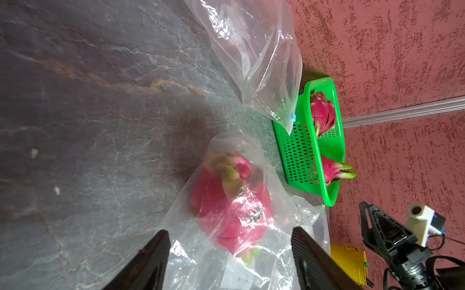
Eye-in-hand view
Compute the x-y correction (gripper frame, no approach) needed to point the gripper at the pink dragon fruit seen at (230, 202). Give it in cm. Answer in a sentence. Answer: The gripper should go 0.1 cm to the left and 2.1 cm down.
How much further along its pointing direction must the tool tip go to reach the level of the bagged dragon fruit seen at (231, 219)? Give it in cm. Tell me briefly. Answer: 4.1 cm.
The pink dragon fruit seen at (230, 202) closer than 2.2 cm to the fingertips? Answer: no
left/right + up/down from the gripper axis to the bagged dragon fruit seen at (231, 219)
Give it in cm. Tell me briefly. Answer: You'd move 0.1 cm to the right and 3.6 cm down.
